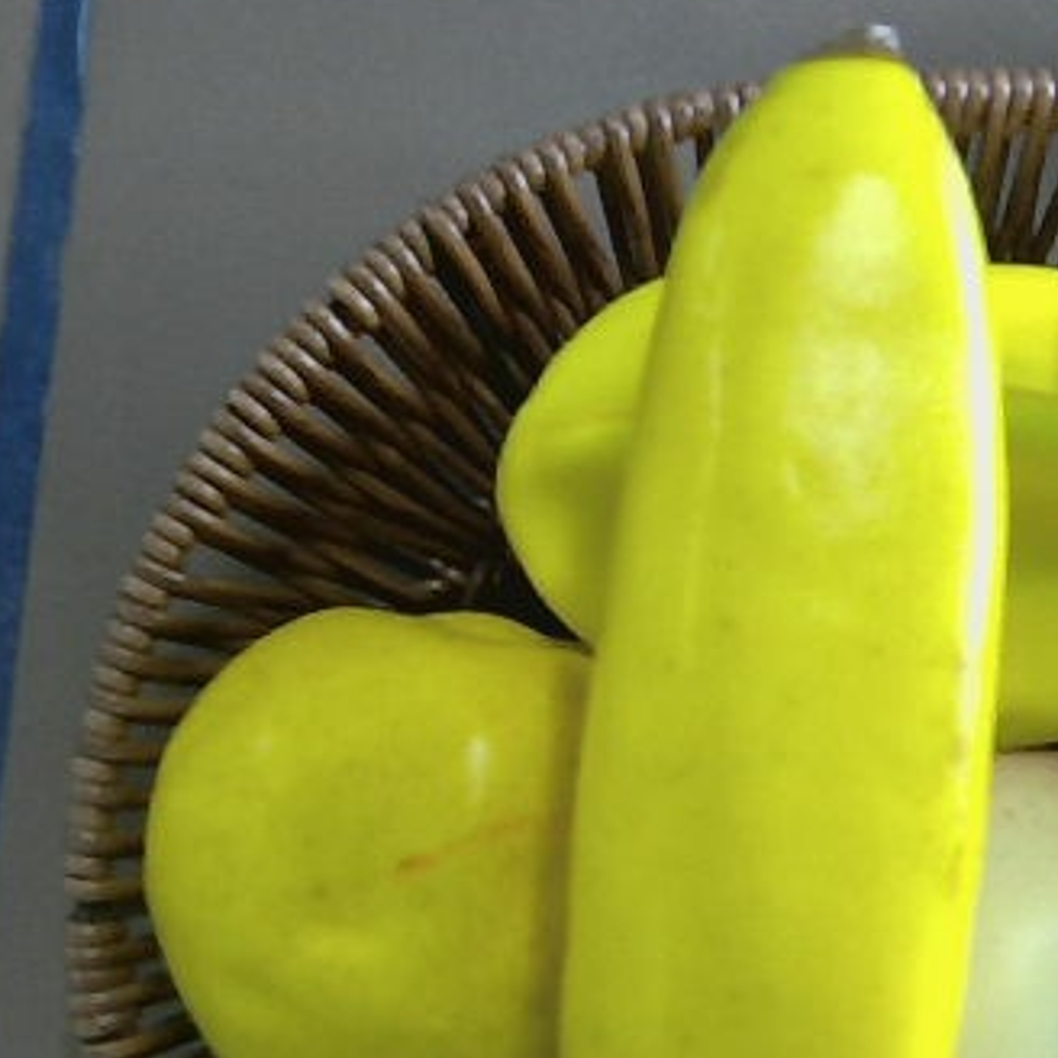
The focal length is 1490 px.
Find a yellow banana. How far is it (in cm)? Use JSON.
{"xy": [788, 708], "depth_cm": 14.1}
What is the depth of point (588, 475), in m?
0.195
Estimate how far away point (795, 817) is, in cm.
14.0
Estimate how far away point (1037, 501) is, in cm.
18.5
